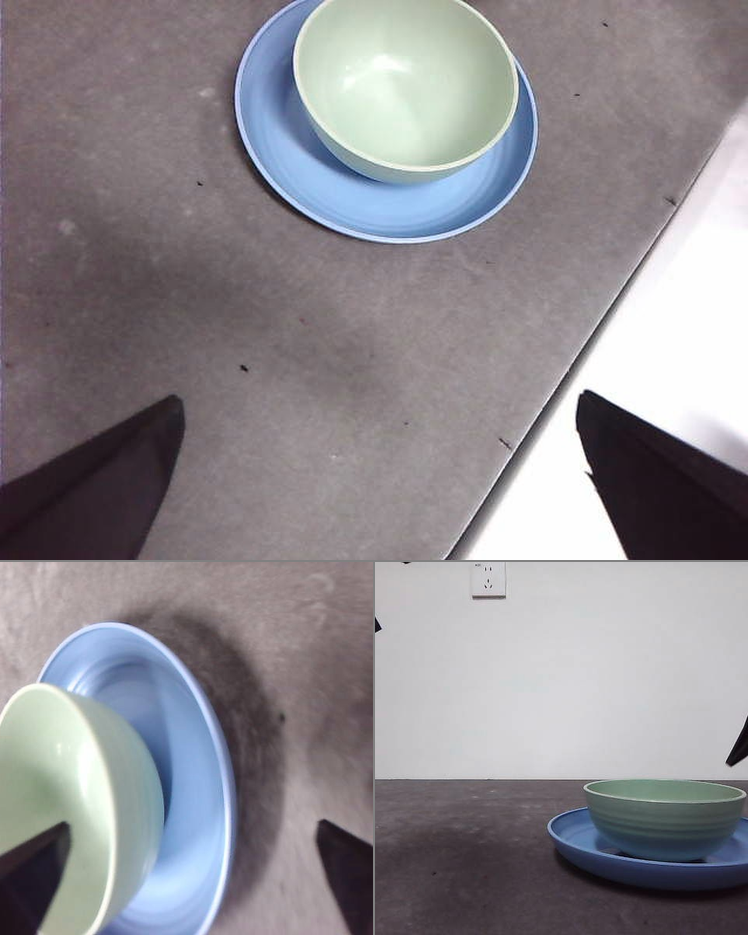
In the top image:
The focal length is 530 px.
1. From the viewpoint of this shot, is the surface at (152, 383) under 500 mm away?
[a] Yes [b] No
a
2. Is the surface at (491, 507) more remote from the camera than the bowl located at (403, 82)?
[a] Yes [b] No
b
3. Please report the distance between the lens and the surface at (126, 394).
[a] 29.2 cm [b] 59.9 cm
a
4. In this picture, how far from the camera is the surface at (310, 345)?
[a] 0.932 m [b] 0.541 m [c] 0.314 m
c
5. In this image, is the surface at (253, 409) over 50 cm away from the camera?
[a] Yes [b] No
b
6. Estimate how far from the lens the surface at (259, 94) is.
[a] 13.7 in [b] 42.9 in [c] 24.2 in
a
